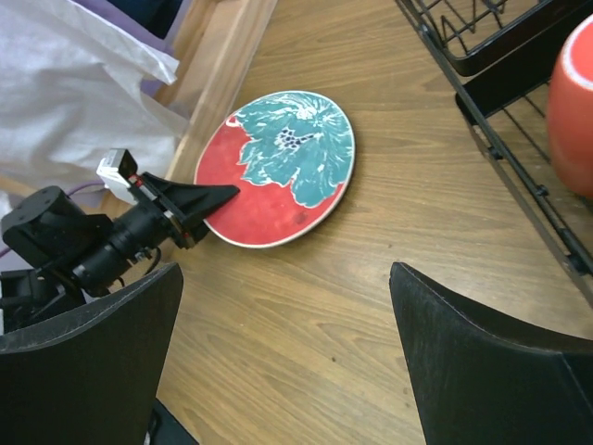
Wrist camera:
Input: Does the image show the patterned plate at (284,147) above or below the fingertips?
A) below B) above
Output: B)
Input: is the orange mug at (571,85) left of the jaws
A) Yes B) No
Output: B)
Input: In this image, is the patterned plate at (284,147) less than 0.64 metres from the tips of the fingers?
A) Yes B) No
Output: A)
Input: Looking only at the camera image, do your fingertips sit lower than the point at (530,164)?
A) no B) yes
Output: B)
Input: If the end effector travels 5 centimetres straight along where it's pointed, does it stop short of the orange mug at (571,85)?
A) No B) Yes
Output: B)
